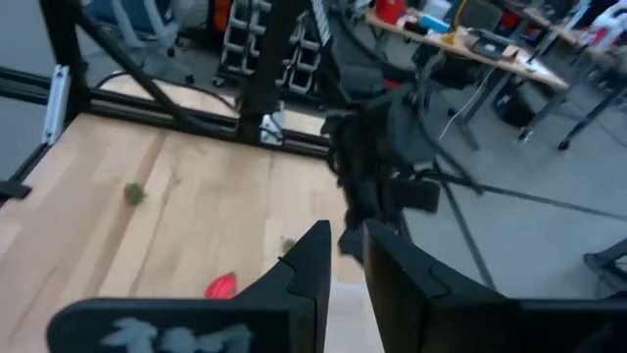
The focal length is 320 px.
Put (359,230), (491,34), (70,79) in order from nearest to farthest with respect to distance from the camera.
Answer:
(359,230), (70,79), (491,34)

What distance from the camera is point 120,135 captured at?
2.199 ft

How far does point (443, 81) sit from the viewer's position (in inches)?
119.73

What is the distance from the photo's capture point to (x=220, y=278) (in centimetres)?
48.3

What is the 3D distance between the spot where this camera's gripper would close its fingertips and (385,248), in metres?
0.03

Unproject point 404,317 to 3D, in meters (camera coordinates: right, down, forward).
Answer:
(0.019, 0.030, 0.069)

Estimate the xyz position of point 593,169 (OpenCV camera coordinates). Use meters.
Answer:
(3.171, -0.106, 3.574)

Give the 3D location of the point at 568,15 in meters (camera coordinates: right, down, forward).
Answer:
(2.922, -1.878, 3.615)

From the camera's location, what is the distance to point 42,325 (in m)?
0.41

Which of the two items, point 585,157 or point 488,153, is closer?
point 488,153

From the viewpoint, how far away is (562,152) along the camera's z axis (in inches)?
144.08

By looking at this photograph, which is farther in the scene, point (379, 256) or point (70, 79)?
point (70, 79)

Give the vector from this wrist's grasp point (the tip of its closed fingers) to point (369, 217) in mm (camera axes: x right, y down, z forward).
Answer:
(52, 26, 254)

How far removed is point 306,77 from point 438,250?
1.51 m

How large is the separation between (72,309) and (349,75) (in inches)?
13.78

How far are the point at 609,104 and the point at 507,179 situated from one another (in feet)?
6.62

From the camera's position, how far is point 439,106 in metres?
3.50

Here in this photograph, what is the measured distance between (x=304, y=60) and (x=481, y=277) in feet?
6.11

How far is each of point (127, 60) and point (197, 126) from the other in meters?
0.19

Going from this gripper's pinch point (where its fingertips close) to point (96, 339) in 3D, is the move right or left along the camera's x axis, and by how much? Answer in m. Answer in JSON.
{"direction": "left", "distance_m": 0.036}

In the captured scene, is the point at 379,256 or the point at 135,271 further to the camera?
the point at 135,271

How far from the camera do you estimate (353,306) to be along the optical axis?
0.56 meters

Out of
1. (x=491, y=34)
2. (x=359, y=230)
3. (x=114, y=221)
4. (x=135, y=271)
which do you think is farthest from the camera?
(x=491, y=34)

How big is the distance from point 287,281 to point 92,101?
32.15 inches

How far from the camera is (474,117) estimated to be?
11.137 feet

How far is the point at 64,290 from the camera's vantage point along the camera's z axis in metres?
0.44

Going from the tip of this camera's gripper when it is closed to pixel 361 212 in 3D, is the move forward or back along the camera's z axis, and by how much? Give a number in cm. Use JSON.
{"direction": "forward", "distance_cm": 25.6}
